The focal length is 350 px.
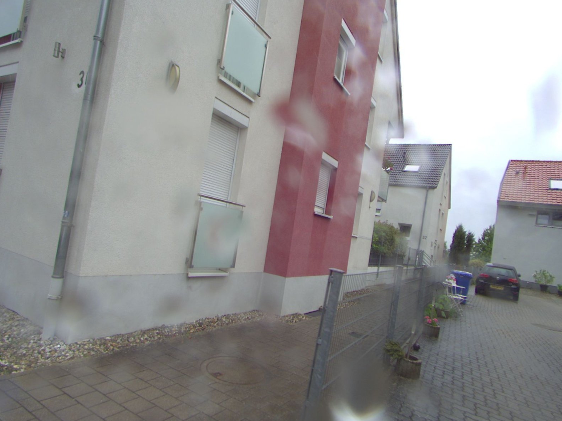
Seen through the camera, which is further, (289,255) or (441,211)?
(441,211)

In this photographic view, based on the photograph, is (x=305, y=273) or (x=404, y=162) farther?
(x=404, y=162)

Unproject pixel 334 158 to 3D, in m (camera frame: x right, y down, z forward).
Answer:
(1.20, -1.12, 7.92)

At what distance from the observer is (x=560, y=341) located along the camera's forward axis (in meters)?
8.61

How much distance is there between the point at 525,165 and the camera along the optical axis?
29.0 meters

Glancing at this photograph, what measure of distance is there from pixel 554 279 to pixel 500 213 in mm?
5325

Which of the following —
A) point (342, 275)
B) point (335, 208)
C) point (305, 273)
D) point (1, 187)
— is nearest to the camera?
point (1, 187)

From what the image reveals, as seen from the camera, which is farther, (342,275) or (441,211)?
(441,211)

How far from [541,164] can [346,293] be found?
2674 centimetres

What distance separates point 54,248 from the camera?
13.3ft

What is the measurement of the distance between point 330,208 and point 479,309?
24.2ft

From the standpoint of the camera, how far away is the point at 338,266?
879 centimetres

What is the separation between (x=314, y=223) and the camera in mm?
7340

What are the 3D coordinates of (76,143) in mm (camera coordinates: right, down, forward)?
(-2244, -706, 3886)

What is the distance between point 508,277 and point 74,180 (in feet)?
57.2

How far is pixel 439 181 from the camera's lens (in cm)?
2432

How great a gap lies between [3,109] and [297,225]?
5.13 metres

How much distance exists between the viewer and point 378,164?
1242cm

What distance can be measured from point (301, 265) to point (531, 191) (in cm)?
2577

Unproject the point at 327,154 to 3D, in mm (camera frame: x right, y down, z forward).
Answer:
(1008, -1162, 7578)

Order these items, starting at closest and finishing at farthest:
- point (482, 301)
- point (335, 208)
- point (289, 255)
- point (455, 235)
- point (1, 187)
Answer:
point (1, 187) → point (289, 255) → point (335, 208) → point (482, 301) → point (455, 235)

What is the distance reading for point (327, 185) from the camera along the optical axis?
806cm

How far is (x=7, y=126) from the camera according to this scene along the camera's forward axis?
5.30m
